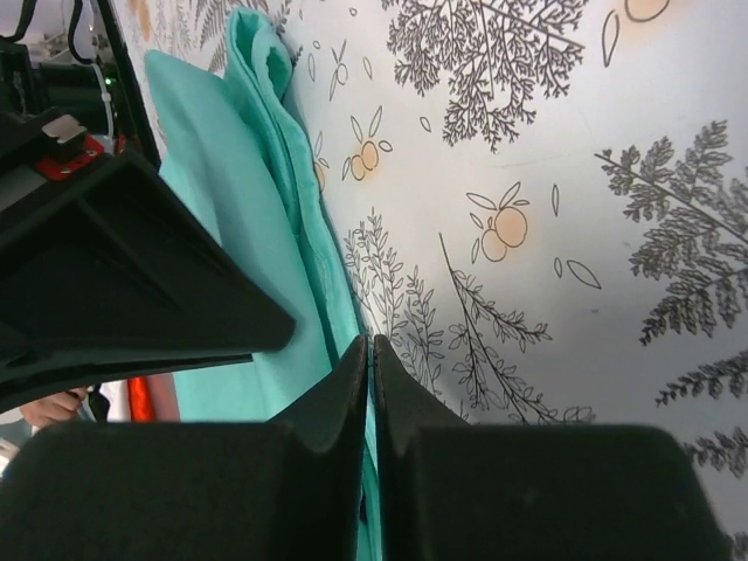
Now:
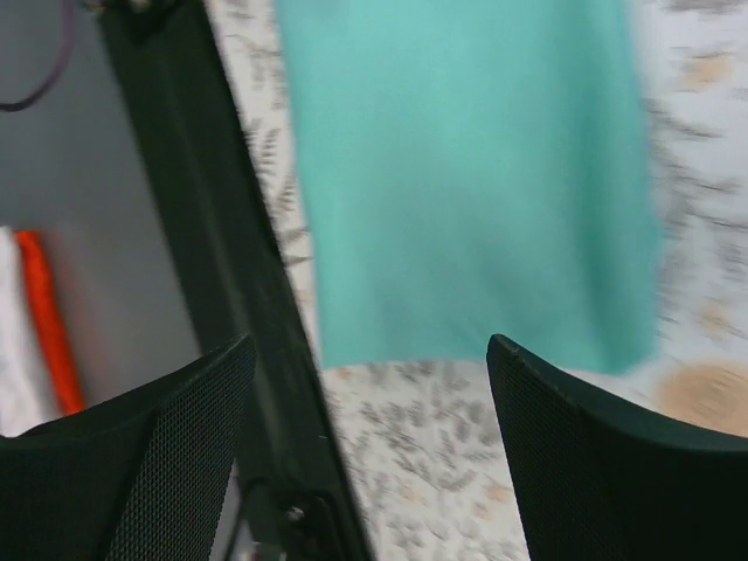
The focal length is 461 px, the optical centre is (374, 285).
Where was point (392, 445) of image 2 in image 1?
out of view
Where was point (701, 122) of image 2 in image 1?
[521, 311]
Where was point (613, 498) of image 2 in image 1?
on the gripper
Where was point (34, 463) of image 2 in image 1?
on the gripper
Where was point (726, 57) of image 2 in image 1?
[525, 210]
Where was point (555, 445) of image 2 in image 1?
on the gripper
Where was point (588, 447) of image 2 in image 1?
on the gripper
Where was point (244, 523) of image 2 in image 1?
out of view
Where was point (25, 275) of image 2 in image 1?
[129, 393]
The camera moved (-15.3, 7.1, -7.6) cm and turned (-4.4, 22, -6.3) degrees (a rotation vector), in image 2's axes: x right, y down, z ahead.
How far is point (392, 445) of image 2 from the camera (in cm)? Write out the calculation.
Same point in image 1: out of view, so can't triangulate
Depth by eye ≈ 32.1 cm
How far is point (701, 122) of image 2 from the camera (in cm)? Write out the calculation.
Same point in image 1: (521, 311)
Lens distortion: small
With the camera's turn undone = (521, 311) rotated by (4.4, -22, 6.3) degrees = (338, 281)
Shift in x = 338 - 701 = -363 px
Pixels from centre = 338 - 374 = -36 px
Depth = (focal length × move right - pixels from centre × move ahead) / shift = (461 × (-15.3) - (-36) × (-7.6)) / (-363) = (-7053.3 - 273.6) / (-363) = -7326.9 / (-363) = 20.2 cm
